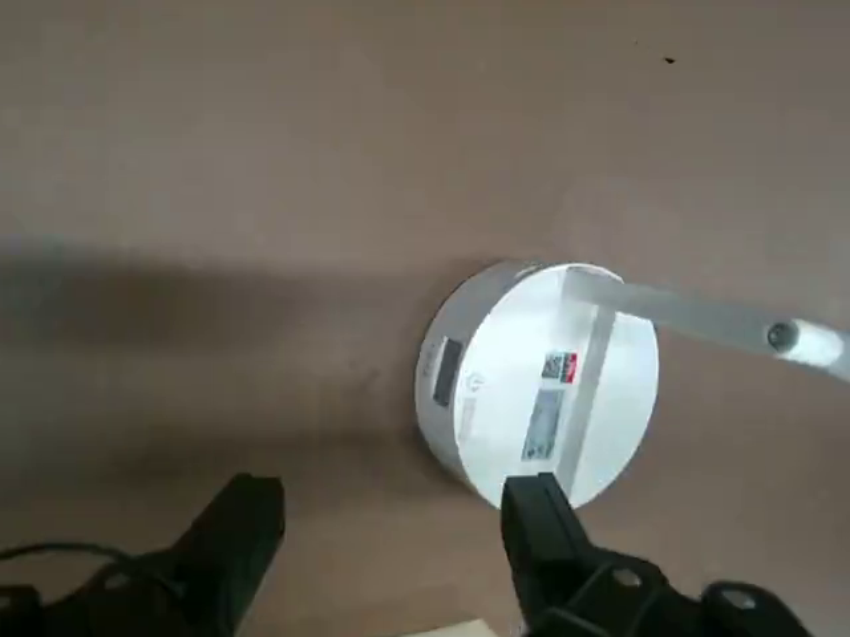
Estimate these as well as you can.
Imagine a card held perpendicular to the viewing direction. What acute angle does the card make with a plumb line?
63°

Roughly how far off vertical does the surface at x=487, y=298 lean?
1°

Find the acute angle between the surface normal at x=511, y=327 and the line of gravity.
2°

